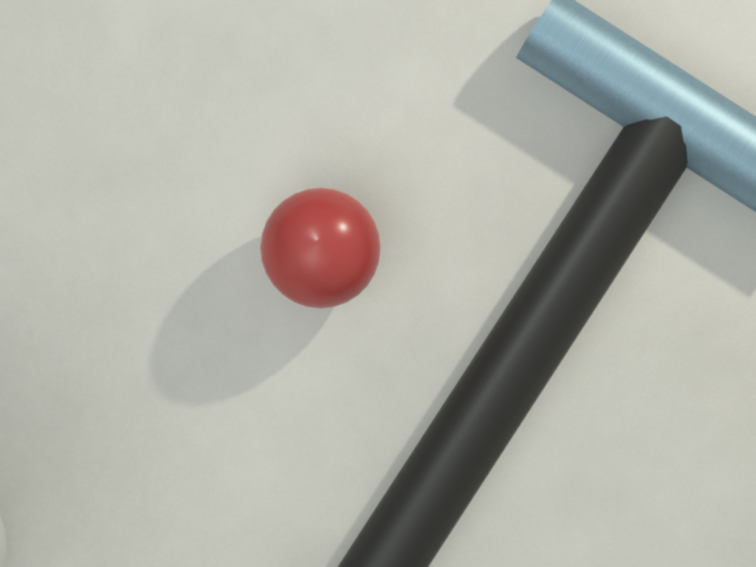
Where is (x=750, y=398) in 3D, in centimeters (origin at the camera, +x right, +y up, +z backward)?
(12.5, -3.8, -71.6)

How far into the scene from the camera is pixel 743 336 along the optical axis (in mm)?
717

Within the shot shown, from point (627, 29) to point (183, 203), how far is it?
0.531 feet

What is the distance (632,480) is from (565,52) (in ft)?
0.474

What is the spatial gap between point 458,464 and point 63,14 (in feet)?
0.668

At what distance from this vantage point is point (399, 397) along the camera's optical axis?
71.6 centimetres

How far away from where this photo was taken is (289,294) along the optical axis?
0.692 meters

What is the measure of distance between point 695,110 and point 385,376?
0.135 m

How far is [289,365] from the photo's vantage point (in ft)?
2.352

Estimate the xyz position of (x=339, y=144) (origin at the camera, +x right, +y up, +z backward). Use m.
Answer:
(-0.013, 0.047, -0.722)

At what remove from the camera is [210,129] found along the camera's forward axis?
723 millimetres

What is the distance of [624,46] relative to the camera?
2.296ft

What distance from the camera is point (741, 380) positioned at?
2.350 ft

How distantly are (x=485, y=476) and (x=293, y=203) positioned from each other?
109mm

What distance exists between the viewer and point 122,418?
716 mm

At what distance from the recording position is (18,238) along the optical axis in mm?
720

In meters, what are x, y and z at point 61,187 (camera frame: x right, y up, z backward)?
(-0.107, 0.033, -0.722)

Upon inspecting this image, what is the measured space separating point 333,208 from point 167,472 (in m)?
0.108
